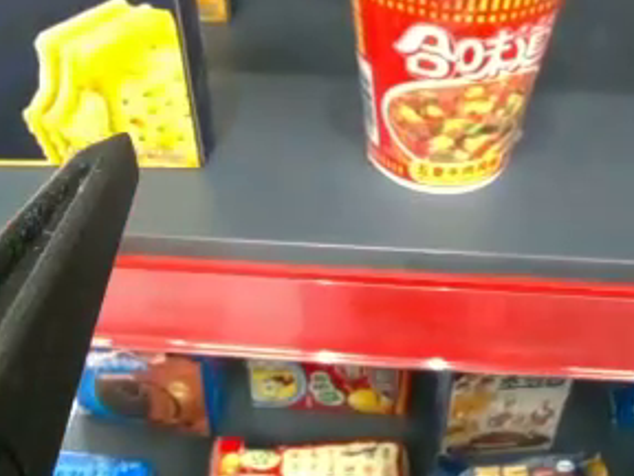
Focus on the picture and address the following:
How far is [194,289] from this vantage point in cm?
28.5

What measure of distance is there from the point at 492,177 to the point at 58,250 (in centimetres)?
23.1

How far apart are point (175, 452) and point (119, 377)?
8.1 centimetres

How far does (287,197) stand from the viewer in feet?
0.980

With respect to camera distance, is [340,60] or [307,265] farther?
[340,60]

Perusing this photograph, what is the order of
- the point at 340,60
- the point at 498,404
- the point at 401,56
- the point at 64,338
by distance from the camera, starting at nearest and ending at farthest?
the point at 64,338
the point at 401,56
the point at 340,60
the point at 498,404

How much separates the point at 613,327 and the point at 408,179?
9.9 cm

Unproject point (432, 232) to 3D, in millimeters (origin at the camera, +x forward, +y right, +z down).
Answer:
(281, 46, -2)

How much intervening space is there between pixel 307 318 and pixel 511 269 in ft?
0.267

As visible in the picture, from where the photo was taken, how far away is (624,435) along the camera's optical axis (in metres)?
0.633

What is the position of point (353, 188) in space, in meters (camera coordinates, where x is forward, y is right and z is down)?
(0.301, 0.016, -0.021)

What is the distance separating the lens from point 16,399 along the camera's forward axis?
83 millimetres

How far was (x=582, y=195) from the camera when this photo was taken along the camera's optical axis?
29.7cm

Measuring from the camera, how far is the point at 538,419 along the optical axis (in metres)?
0.603

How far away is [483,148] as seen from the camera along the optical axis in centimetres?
27.9

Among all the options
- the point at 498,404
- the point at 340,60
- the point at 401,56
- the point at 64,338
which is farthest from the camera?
the point at 498,404

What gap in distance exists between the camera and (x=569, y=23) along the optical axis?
0.397 m

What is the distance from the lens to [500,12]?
23.1 cm

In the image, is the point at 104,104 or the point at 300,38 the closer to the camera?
the point at 104,104

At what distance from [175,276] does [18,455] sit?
20.2 cm

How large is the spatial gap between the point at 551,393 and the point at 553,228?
1.135 feet

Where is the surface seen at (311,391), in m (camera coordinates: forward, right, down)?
(0.652, -0.004, 0.136)
